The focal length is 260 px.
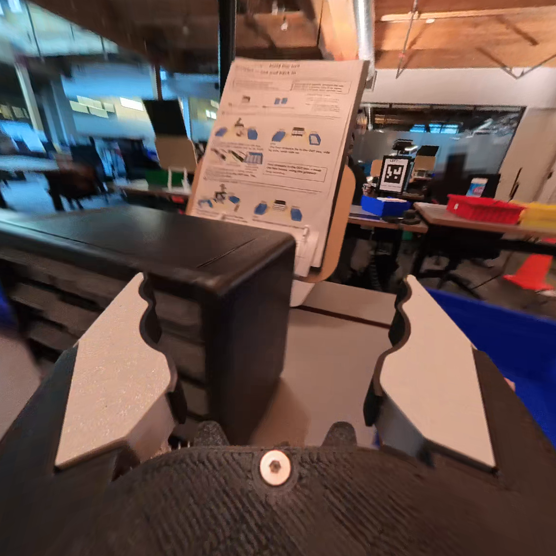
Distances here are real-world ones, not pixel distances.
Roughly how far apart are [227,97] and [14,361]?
0.62 metres

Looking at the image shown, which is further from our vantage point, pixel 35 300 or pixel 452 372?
pixel 35 300

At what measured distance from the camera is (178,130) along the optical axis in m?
1.86

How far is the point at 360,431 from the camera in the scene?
30.6cm

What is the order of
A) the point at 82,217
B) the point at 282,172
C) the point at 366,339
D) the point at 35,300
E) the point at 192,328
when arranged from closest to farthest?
the point at 192,328 → the point at 35,300 → the point at 82,217 → the point at 366,339 → the point at 282,172

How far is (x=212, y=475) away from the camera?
47 mm

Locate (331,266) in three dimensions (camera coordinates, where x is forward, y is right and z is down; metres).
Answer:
(0.486, 0.099, -0.022)

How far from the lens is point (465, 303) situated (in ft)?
1.40

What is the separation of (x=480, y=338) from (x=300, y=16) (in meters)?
6.25

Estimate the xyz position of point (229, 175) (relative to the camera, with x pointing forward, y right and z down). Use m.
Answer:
(0.552, -0.103, -0.216)

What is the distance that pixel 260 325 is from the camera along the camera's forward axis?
0.24 m

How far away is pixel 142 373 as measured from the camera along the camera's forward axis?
71 mm

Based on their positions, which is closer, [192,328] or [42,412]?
[42,412]

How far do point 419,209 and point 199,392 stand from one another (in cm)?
203.3

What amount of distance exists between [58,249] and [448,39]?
727.3cm

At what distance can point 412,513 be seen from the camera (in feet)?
0.14

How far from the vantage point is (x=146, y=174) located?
7.764ft
